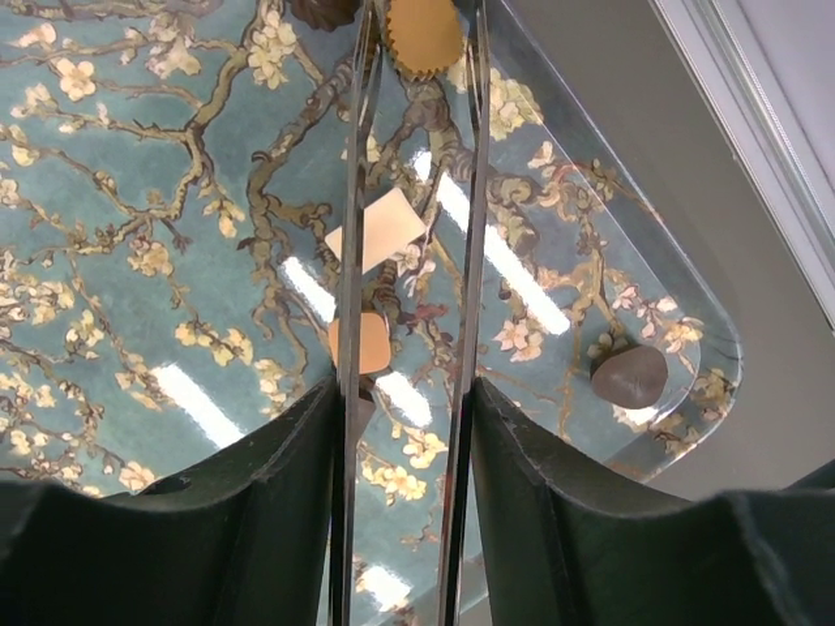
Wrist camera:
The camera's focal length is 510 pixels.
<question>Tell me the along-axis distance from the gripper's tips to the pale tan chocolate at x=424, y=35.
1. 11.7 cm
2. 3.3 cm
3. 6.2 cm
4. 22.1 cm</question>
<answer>1.</answer>
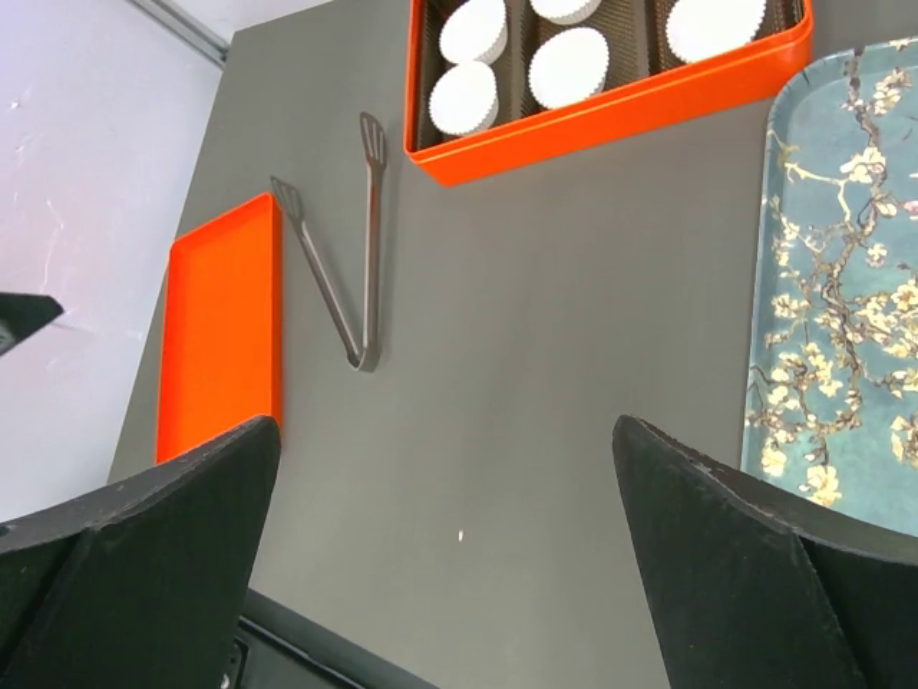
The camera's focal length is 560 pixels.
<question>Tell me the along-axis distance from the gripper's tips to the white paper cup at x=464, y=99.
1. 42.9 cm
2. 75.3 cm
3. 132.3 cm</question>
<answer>1.</answer>
